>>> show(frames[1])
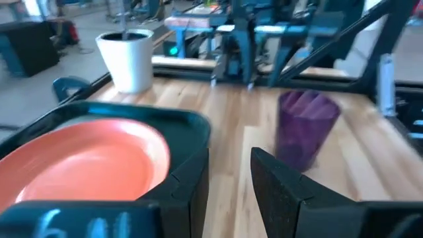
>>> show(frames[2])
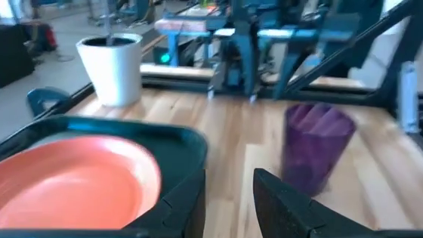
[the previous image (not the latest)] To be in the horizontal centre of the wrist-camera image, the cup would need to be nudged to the left.
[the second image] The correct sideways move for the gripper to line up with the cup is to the right.
